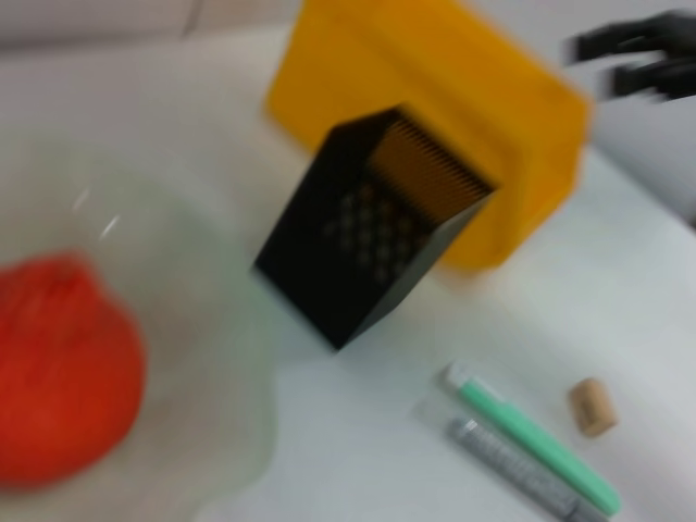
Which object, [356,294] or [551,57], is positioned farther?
[551,57]

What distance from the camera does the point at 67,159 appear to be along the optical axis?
353mm

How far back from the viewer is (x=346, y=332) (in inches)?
14.42

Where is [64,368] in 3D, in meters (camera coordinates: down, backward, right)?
(0.040, -0.254, -0.105)

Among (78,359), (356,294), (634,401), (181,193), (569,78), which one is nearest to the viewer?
(78,359)

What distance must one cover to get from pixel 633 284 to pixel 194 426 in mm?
469

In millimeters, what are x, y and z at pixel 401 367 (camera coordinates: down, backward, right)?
(63, -403, 37)

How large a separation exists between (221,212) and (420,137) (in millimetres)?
134

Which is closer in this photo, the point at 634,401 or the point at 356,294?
the point at 356,294

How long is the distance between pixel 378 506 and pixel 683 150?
0.642 meters

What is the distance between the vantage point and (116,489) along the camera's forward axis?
0.881 ft

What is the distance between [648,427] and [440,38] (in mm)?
337

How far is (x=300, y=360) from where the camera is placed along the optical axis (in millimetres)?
367

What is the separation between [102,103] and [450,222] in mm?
253

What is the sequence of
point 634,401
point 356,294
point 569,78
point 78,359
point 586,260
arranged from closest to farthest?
1. point 78,359
2. point 356,294
3. point 634,401
4. point 586,260
5. point 569,78

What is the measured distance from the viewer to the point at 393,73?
0.430 meters

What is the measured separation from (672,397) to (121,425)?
0.436m

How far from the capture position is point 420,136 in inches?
14.71

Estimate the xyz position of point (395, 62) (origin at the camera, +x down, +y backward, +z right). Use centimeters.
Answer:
(-12.9, -42.6, 3.5)

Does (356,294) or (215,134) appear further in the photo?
(215,134)

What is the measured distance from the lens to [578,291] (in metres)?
0.565

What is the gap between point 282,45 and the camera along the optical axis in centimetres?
60.3

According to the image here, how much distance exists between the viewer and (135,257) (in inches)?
13.46
